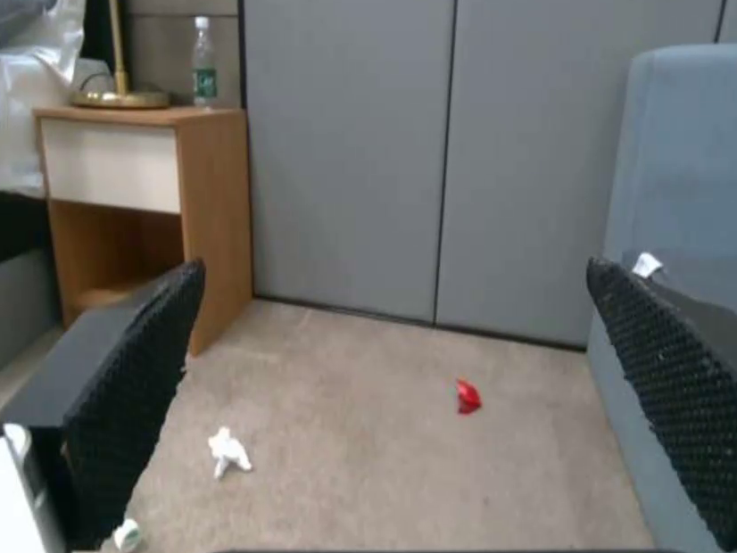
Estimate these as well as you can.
pixel [4, 5] distance from lens ... 0.91 m
pixel [478, 70] observed depth ... 1.04 m
camera depth of pixel [601, 159] ... 1.02 m
pixel [383, 433] range from camera ... 0.88 m
lens-to-pixel [4, 178] distance ... 0.91 m
